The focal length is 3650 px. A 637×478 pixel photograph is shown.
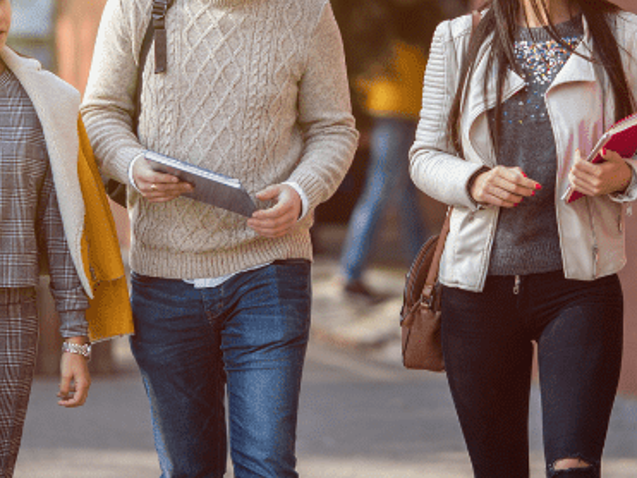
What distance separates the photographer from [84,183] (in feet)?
27.5

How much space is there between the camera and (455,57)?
8594 mm

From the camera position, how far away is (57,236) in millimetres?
8362

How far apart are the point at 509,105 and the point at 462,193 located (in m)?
0.28

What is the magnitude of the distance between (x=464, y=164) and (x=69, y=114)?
2.99 feet

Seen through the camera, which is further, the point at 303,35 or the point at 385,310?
the point at 385,310

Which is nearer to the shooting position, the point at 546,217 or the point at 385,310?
the point at 546,217

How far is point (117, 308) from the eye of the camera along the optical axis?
28.1ft

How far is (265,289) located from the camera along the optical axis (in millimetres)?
8514

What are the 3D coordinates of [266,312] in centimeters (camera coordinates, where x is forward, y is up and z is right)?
(850, -17, -12)

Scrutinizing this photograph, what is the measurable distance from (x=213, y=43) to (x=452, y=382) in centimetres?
97

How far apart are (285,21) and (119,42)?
40 centimetres

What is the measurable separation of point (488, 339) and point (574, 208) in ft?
1.21

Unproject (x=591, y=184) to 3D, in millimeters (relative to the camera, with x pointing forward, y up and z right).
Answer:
(7972, 118, 597)

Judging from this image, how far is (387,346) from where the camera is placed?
1977 cm

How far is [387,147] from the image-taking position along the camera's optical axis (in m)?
21.1

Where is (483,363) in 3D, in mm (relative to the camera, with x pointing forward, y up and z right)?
(8393, -287, 379)

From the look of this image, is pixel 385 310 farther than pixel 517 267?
Yes

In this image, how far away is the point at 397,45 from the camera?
22.4m

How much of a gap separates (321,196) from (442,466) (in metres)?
5.79

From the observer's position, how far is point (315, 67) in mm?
8738
